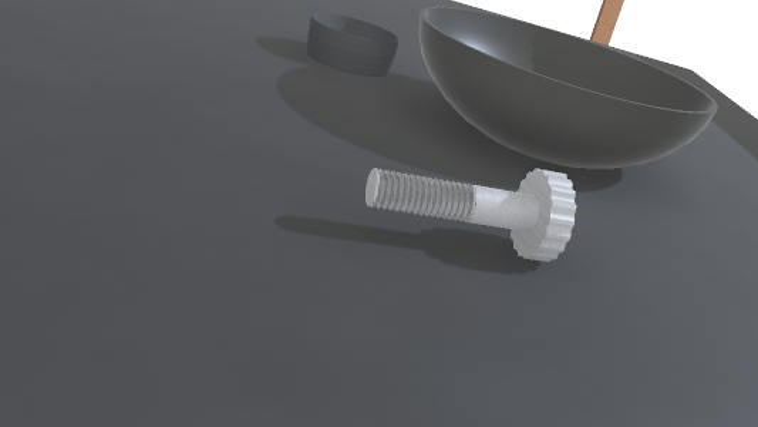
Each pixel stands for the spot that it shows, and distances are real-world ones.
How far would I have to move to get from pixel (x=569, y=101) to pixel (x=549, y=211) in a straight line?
0.120 meters.
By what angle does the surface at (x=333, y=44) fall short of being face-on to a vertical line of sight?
86°.
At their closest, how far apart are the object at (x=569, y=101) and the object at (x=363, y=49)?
0.032 meters.
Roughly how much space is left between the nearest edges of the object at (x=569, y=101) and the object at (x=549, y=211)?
0.086 meters.
